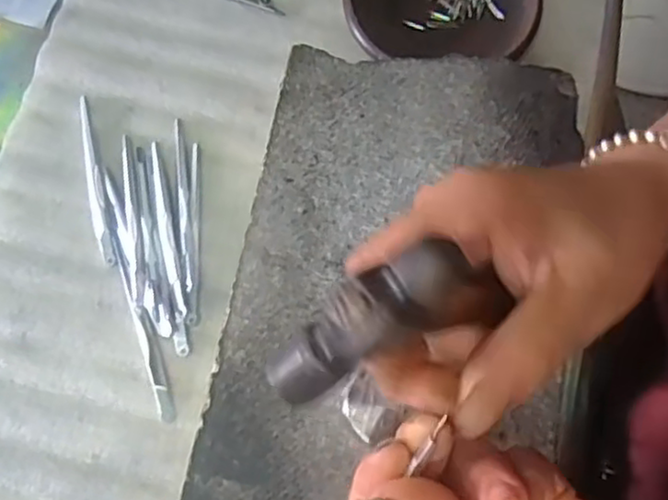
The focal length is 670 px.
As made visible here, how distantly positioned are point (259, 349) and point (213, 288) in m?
0.072

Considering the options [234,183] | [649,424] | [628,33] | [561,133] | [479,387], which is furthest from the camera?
[628,33]

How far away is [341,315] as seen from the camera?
172mm

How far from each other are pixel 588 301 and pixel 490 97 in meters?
0.155

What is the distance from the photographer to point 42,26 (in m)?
0.395

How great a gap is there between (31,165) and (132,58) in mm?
87

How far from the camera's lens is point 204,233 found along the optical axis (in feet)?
1.208

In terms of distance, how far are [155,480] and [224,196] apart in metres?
0.152

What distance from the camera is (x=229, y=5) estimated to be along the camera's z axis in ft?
1.331

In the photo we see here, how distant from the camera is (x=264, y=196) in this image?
0.316 metres

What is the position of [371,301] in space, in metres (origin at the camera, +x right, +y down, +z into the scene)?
(0.009, 0.013, 0.170)

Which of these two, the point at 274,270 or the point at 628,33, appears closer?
the point at 274,270

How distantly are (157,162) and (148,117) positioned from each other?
0.030m

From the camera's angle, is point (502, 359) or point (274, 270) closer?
point (502, 359)

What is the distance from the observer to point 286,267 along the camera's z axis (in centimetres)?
30.8

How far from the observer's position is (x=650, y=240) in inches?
8.66

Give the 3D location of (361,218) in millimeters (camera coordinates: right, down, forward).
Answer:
(12, -15, 316)

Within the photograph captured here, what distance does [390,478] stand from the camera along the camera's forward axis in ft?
0.707

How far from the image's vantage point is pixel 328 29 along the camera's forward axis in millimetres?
403

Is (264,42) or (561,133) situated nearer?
(561,133)

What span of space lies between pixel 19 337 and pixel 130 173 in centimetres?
10.5

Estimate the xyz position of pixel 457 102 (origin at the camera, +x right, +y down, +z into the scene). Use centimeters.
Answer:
(6.1, -7.4, 33.5)

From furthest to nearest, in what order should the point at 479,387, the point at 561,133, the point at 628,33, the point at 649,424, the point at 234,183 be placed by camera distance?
the point at 628,33, the point at 234,183, the point at 561,133, the point at 649,424, the point at 479,387
